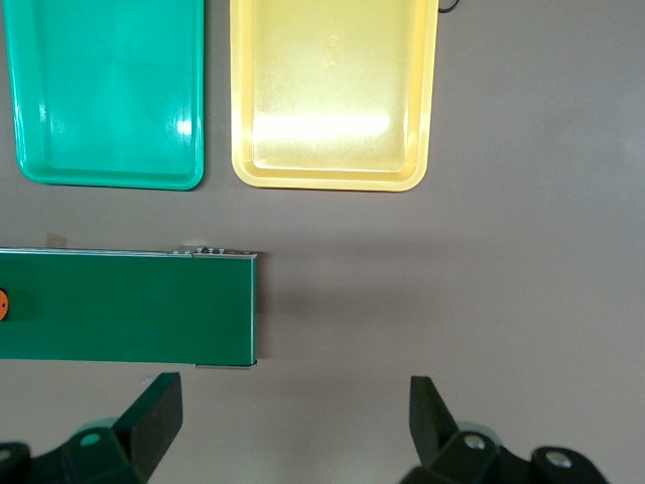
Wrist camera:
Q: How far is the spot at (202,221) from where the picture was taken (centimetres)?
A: It's about 56.5 centimetres away.
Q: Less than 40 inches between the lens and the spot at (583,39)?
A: Yes
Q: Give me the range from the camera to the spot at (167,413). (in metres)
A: I'd estimate 0.137 metres.
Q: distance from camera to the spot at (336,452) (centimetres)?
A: 63.1 centimetres.
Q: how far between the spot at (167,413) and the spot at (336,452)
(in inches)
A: Best guess: 22.5 inches.
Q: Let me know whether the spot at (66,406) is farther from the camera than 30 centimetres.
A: Yes
